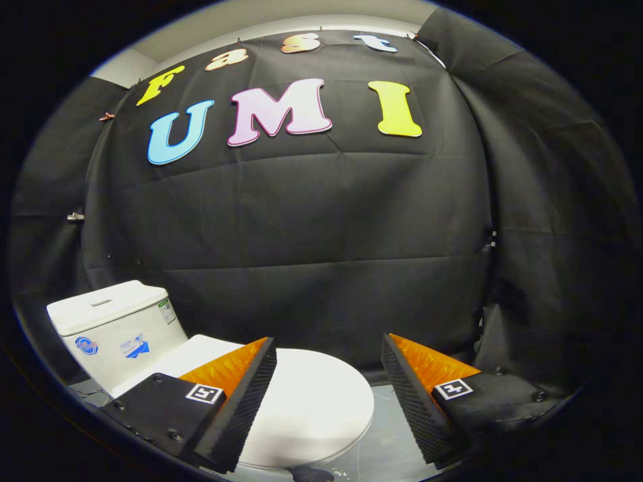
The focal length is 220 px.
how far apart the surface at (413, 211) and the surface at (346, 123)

About 40.5 centimeters.

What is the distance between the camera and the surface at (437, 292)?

About 67.5 centimeters.

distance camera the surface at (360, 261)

About 66.8 centimeters.

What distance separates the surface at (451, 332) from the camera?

About 70.2 centimeters.

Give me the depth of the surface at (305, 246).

About 66.9 centimeters.

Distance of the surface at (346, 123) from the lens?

About 63.6 centimeters.

